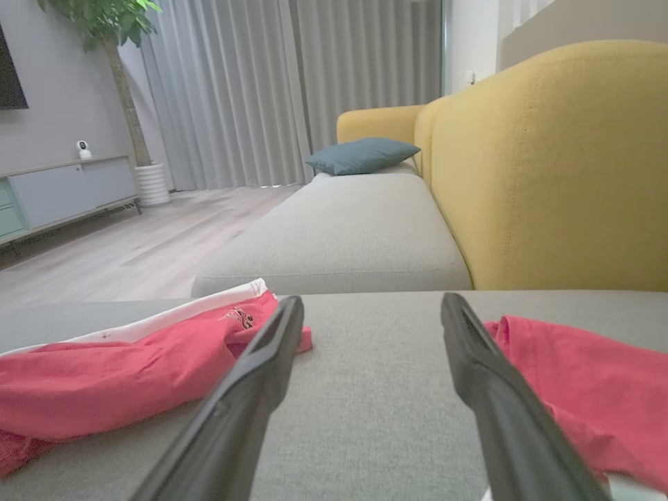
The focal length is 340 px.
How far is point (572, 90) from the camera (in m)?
0.448
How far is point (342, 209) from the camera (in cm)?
93.3
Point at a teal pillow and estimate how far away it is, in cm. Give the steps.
Pixel: (364, 155)
Endpoints: (314, 168), (412, 144)
Size in the image = √((412 − 314)² + (168 − 144)²) = 101 px
Actual size ≈ 53.4 cm
Distance = focal length × actual size ÷ size in the image = 340 × 53.4 ÷ 101 = 179.8 cm
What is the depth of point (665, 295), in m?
0.443
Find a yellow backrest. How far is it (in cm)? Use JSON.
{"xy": [575, 140], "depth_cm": 46.1}
